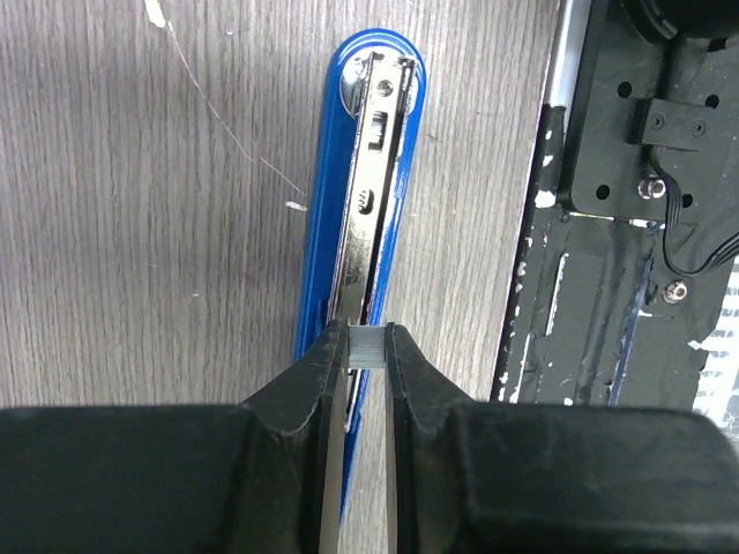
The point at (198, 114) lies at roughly 166 millimetres from the camera.
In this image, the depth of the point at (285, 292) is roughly 187 millimetres.
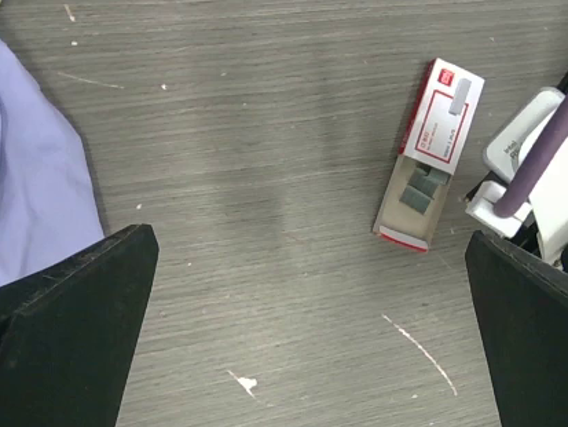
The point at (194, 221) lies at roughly 333 millimetres from the camera.
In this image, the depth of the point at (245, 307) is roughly 341 millimetres.
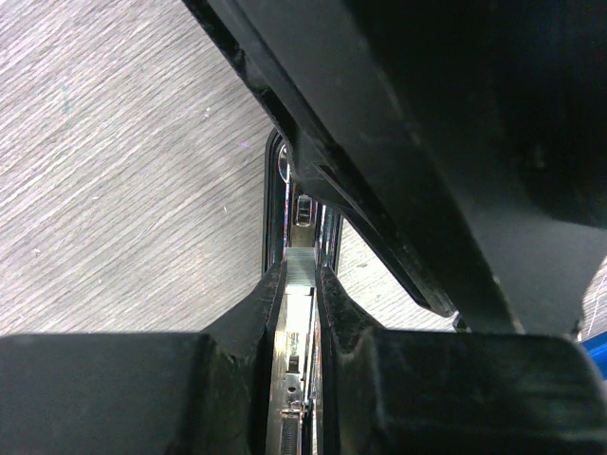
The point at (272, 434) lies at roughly 79 millimetres from the camera.
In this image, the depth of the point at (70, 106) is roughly 177 millimetres.
